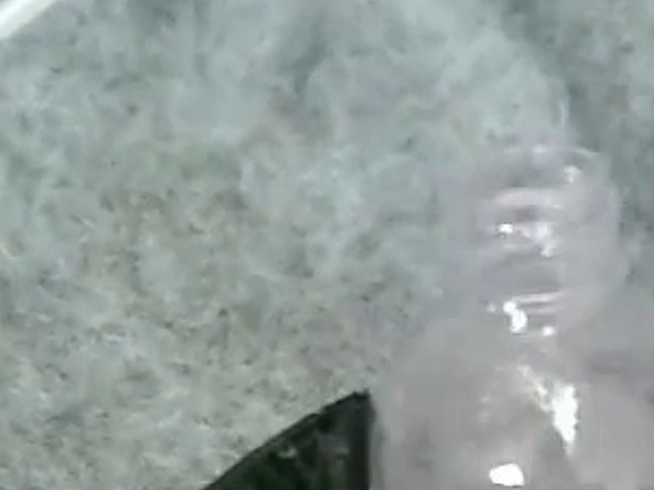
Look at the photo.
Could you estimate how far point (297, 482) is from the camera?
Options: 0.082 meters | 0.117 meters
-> 0.117 meters
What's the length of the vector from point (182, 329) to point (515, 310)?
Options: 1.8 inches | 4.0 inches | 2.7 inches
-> 1.8 inches
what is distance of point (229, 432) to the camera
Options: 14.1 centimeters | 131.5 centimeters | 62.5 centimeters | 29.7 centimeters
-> 14.1 centimeters
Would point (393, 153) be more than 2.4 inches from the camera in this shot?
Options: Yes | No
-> Yes
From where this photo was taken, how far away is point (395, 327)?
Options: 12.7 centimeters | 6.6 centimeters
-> 12.7 centimeters
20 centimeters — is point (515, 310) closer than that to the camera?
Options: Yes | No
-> Yes
